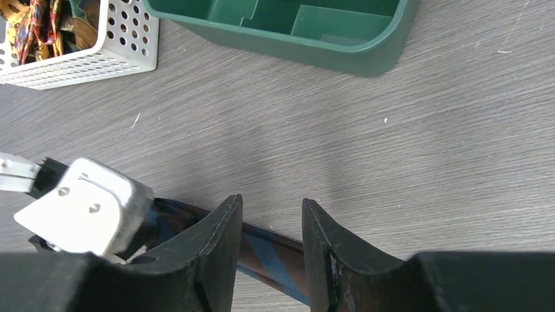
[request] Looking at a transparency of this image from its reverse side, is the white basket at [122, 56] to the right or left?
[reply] Right.
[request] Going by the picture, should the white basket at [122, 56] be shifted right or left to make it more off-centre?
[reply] Left.
